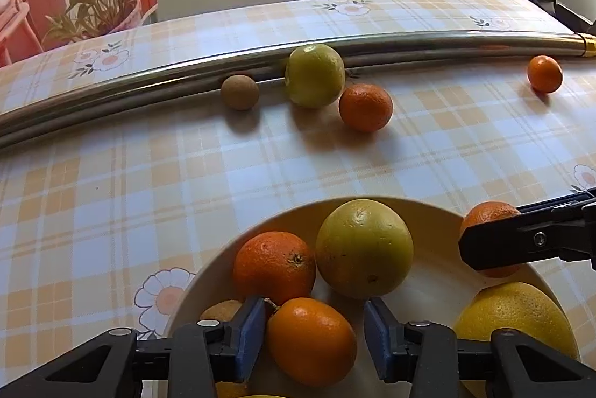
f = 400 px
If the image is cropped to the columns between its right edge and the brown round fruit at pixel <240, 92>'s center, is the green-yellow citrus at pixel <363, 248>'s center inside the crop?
Yes
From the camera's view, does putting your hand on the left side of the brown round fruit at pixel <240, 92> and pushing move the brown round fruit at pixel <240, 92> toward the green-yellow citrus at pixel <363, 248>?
Yes
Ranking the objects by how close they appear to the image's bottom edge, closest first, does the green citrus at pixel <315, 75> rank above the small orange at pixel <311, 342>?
No
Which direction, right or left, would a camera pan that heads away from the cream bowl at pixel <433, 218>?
Left
